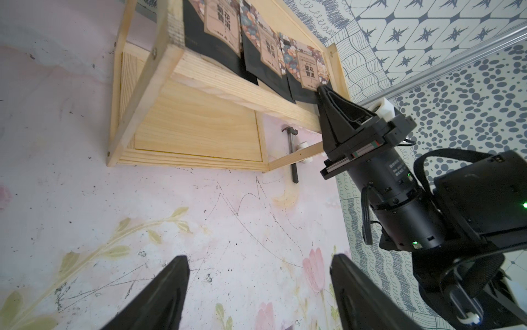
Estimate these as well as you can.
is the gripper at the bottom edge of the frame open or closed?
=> It's open, with a clear gap between the two fingers.
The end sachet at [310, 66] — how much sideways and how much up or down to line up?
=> right 71 millimetres / up 81 millimetres
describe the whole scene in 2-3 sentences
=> A light wooden stand sits on a pale floral tablecloth, with a row of dark packets with pinkish printed fronts on top. A black robot arm comes in from the right with its gripper at the packet on the right end. Patterned floor covering shows past the table edge, and two dark fingertips show at the bottom of the frame.
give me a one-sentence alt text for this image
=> Wrist-camera view of a black robot arm reaching for printed packets on a wooden stand over a floral tablecloth.
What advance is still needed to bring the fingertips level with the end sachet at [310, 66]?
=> about 227 millimetres
